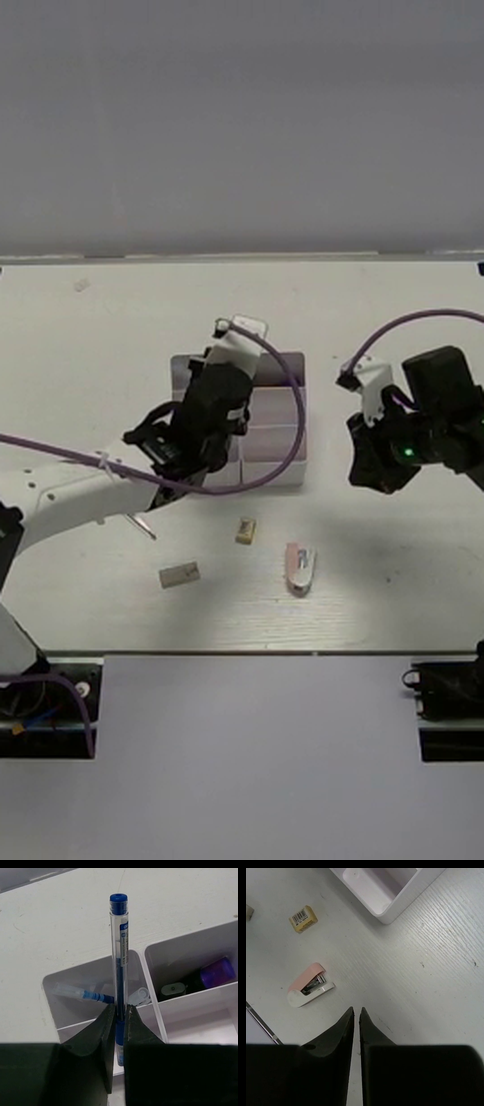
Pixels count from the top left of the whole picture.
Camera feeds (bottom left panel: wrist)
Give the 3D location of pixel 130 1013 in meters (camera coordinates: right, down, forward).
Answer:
(0.007, 0.016, 0.122)

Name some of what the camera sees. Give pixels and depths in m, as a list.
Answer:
- blue pen (119, 938): 0.107 m

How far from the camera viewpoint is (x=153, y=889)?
37.1cm

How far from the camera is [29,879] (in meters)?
0.484

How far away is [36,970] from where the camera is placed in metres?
0.367

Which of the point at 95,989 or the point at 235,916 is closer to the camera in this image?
the point at 95,989

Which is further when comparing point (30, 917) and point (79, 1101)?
point (30, 917)

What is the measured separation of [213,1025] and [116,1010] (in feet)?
0.588

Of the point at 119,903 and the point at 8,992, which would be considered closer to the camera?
the point at 119,903

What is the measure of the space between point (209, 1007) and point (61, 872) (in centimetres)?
43.2

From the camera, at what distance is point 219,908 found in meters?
0.326

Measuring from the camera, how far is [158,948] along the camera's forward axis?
18.5 cm

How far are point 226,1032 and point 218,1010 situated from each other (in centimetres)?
2.9

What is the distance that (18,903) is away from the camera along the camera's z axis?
43.9cm

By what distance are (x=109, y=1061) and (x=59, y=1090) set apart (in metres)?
0.070

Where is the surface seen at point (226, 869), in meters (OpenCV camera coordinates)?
(0.190, -0.208, 0.349)

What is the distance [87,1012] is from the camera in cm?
27.0

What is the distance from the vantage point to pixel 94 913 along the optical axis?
0.382 metres
